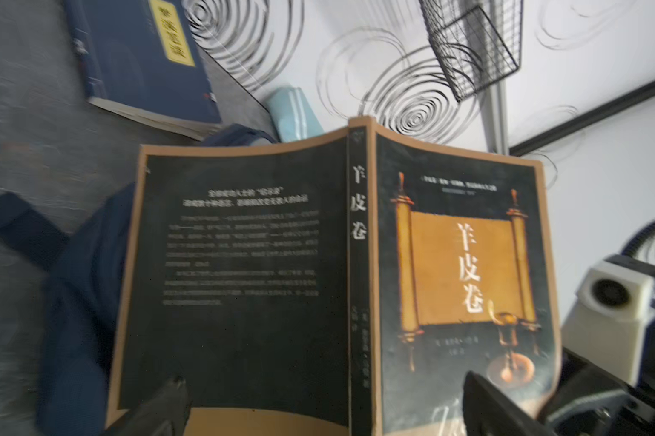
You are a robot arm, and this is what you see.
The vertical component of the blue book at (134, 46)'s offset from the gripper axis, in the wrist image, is 0.110 m up.
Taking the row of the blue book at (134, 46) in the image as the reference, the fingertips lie below it.
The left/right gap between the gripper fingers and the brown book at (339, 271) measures 0.008 m to the right.
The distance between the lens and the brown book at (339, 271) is 0.150 m.
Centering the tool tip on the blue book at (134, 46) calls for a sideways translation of 0.202 m to the left.
